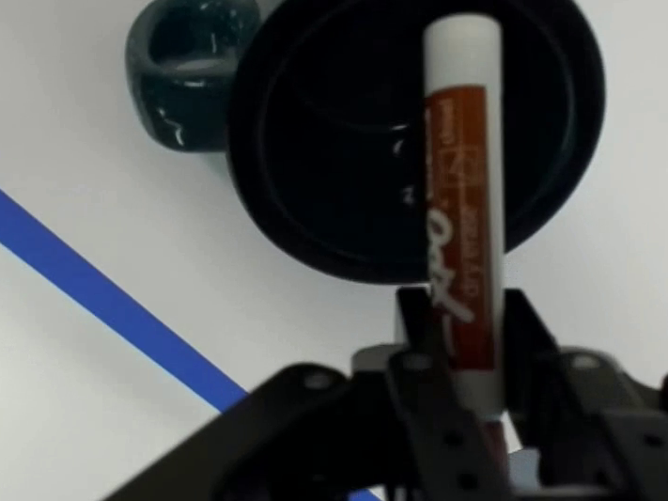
Query: need distance the red-brown label at pixel 464,200 to the point at 662,481
Report lengths in mm. Number only.
Result: 76
Query: Distance, the point at 116,262 to the point at 318,371? Report lengths in mm. Number only.
Result: 230
Query: Tell me the distance between the point at 302,285 and the point at 626,305. Report lengths in mm. Number only.
Result: 170
